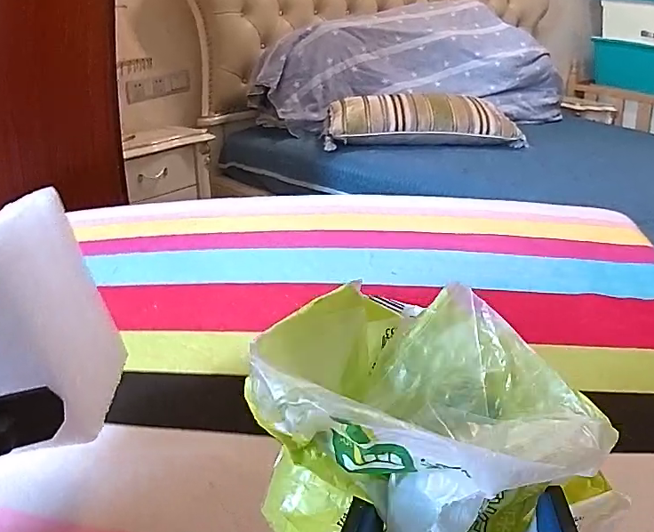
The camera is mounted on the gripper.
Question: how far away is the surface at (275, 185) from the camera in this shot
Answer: around 1785mm

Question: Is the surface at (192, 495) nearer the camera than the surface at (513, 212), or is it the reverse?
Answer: the surface at (192, 495)

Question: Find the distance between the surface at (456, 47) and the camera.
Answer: around 1979mm

